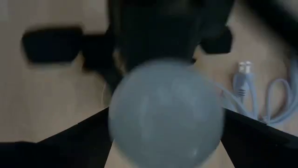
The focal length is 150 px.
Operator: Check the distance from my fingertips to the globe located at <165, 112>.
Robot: 4.0 cm
